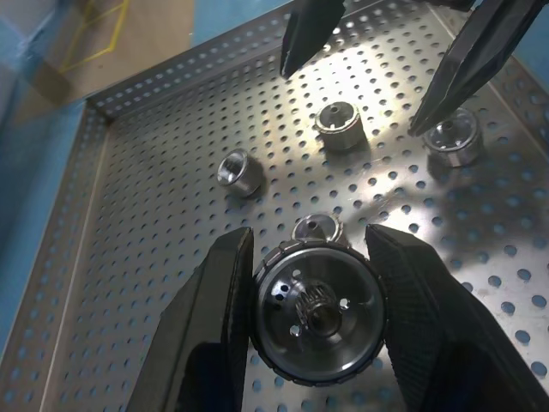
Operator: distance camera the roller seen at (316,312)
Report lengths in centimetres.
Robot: 8.3 centimetres
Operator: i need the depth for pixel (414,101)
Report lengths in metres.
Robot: 0.265 metres
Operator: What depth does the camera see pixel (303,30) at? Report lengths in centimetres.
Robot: 16.3 centimetres
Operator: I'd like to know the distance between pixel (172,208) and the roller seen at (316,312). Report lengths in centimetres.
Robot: 25.4 centimetres
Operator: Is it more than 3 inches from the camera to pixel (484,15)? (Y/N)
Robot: Y
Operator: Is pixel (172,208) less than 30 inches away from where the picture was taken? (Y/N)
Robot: Y
